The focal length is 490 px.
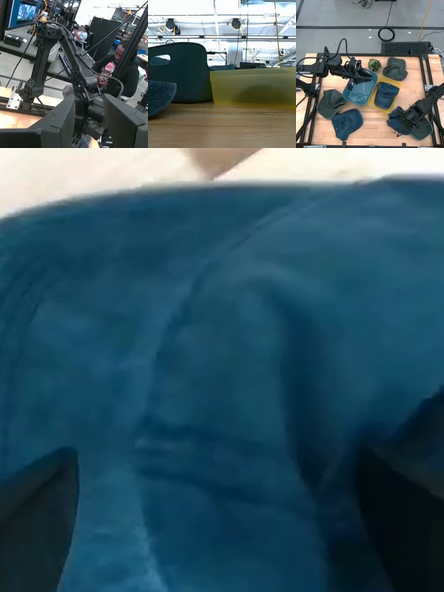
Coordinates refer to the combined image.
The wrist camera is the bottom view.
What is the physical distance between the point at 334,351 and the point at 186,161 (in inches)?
3.73

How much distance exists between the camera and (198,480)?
0.358 ft

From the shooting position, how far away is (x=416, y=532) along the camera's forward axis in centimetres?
8.6

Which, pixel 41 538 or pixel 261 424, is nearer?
pixel 41 538

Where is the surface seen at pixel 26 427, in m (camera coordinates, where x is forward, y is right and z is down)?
(0.124, -0.052, 0.015)

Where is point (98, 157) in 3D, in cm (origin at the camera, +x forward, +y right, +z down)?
(16.4, -4.3, -7.3)

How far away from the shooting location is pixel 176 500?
0.356 feet

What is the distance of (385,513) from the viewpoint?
3.74 inches

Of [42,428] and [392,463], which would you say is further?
[42,428]

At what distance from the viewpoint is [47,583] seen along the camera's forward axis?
0.081 meters

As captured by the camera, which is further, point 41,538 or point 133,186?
point 133,186

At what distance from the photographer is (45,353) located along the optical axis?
0.427ft

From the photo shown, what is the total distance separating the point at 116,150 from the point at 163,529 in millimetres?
127

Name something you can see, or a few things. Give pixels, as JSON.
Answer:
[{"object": "blue hat", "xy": [137, 365]}]

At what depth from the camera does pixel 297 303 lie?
0.115 metres

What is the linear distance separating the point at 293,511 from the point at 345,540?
0.012 metres

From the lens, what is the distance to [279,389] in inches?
4.40
